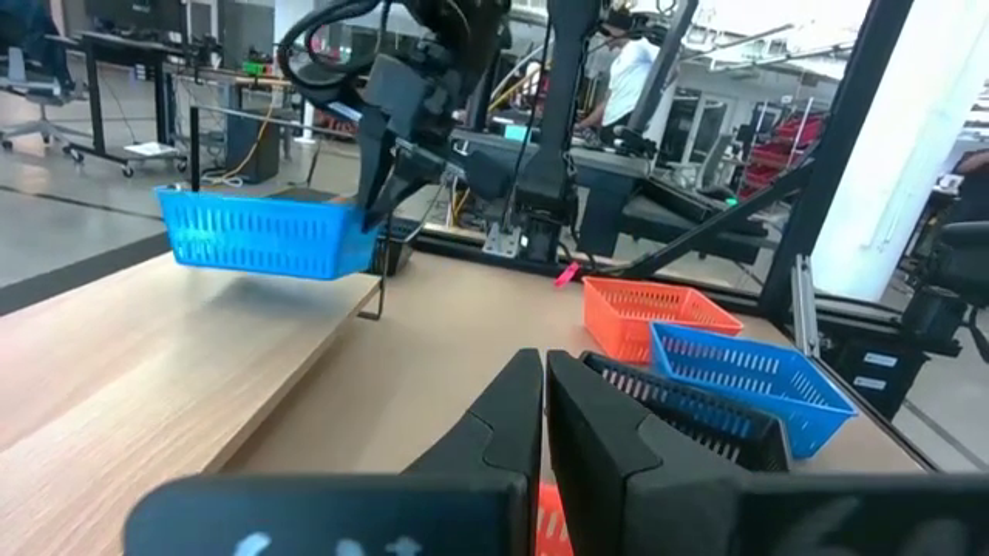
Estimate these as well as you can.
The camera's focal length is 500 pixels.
In the wrist-mounted camera's picture, how far above or below the tool's aim does the black basket @ <753, 453> appear in inches?
=> 7.3 in down
How far ahead of the fingertips is the black basket @ <753, 453>, measured along the gripper's pointing direction in inches?
=> 8.0 in
How far forward is the orange basket @ <615, 325>, measured from the fingertips along where the gripper points in inches?
=> 14.1 in
How far left or right should I steer the arm to line up with the black basket @ <753, 453> in inches?
=> 6.9 in right
how much do we shift the wrist sideways to center the fingers on the orange basket @ <615, 325>
In inches, please.
=> 4.1 in right
